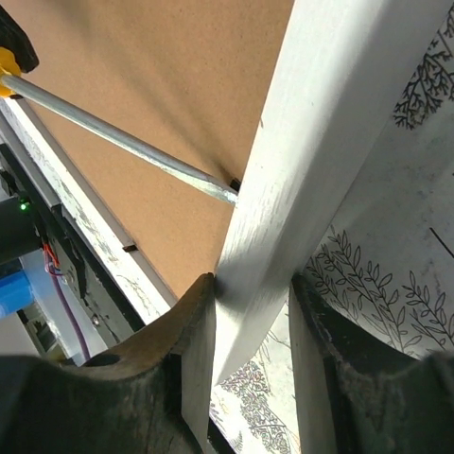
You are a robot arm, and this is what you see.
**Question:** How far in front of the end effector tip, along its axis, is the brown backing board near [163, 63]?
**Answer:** 0.073 m

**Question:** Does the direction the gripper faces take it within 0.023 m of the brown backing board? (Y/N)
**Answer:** N

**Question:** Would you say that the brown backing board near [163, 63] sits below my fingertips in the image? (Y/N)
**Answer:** N

